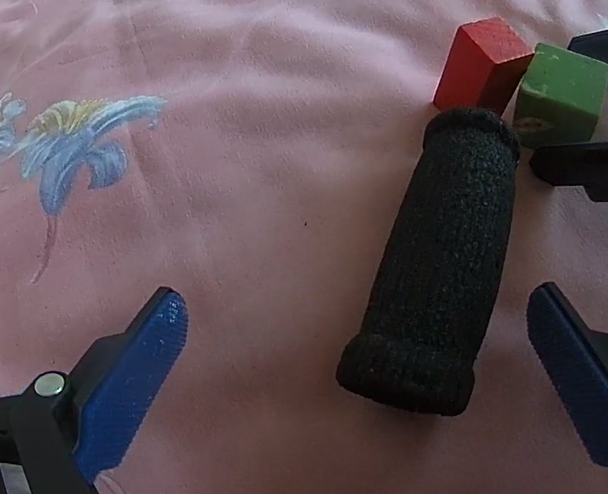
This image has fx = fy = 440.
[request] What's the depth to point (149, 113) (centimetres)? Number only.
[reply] 16.3
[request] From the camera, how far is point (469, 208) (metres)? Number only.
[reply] 0.105
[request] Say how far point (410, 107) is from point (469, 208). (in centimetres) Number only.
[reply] 6.4
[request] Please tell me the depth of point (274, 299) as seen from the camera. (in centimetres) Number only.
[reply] 13.2
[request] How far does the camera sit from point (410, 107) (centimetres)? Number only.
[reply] 15.3
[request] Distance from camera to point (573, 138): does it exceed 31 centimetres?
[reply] No
